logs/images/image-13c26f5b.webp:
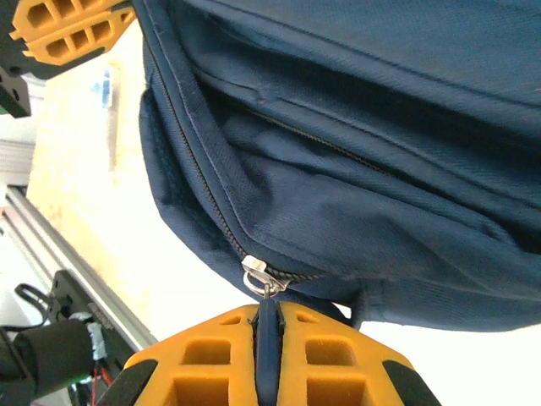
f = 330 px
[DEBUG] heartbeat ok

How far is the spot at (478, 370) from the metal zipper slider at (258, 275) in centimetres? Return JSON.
{"result_cm": 13.0}
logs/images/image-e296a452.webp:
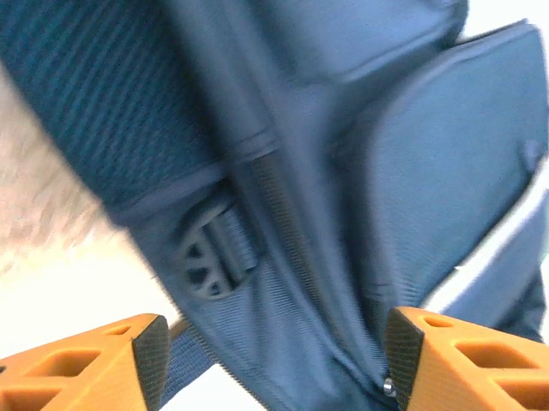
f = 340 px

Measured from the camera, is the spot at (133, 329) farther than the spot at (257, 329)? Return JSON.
{"result": false}
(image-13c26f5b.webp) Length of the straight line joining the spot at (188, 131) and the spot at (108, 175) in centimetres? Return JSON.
{"result_cm": 27.2}
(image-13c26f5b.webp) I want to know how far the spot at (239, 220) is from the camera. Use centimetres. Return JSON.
{"result_cm": 10.5}
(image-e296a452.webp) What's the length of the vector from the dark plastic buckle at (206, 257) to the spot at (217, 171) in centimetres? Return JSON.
{"result_cm": 3.0}
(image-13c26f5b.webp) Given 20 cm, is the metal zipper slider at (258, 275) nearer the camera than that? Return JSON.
{"result": true}
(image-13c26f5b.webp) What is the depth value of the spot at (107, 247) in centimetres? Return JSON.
{"result_cm": 34.9}
